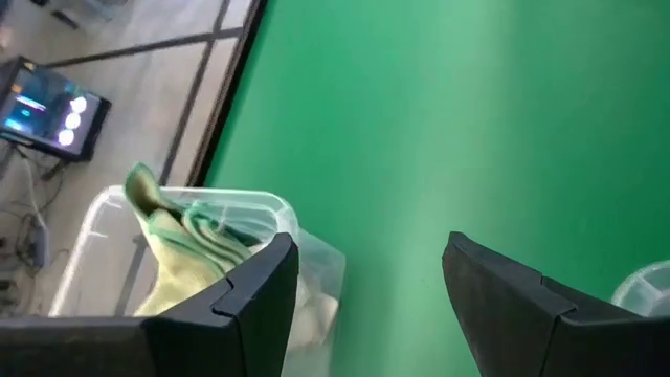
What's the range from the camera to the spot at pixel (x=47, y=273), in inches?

88.0 in

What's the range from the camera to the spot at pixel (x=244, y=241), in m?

0.336 m

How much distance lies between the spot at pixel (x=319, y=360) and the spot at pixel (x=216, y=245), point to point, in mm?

154 mm

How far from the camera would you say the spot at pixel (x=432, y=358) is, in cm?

31.5 cm

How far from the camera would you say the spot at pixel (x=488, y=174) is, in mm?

346 mm

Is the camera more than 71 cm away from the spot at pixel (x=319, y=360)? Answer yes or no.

no

